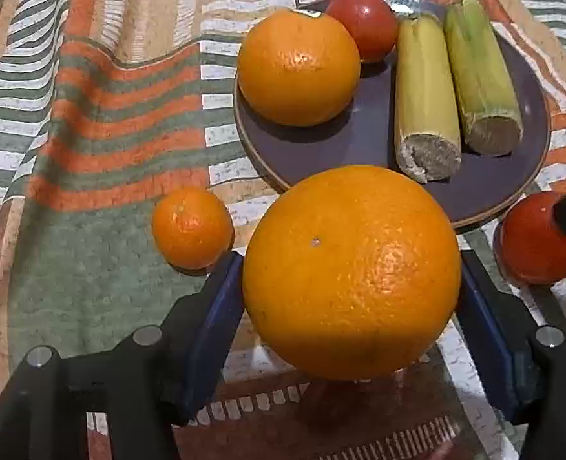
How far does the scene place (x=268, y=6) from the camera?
265 millimetres

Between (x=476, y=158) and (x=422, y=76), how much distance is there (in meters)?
0.056

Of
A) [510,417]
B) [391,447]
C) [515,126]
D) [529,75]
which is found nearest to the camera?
[510,417]

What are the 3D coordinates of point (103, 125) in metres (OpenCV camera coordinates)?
(-0.116, -0.060, 0.228)

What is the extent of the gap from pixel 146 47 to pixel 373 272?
253 millimetres

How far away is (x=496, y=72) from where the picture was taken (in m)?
0.184

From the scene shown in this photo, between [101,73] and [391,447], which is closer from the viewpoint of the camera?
[391,447]

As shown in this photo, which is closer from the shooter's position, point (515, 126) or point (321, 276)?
point (321, 276)

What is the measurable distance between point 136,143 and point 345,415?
0.181 metres

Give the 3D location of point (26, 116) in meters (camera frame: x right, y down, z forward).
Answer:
(-0.182, -0.066, 0.227)

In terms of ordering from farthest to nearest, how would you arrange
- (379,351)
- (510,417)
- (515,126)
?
(515,126), (379,351), (510,417)

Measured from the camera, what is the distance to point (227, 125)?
220mm

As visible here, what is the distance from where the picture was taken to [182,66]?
237mm

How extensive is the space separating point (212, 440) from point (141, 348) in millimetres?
92

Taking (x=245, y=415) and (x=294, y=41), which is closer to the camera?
(x=245, y=415)

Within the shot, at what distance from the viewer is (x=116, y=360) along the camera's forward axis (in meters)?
0.076

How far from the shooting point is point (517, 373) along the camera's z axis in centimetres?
6.7

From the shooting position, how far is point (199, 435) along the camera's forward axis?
149mm

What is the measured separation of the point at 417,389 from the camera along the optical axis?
150 mm

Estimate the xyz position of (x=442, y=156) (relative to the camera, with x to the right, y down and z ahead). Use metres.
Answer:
(0.078, -0.035, 0.182)

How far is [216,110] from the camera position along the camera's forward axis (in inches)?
8.75

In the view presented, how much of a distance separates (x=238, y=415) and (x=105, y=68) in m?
0.221

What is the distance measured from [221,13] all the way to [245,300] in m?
0.230
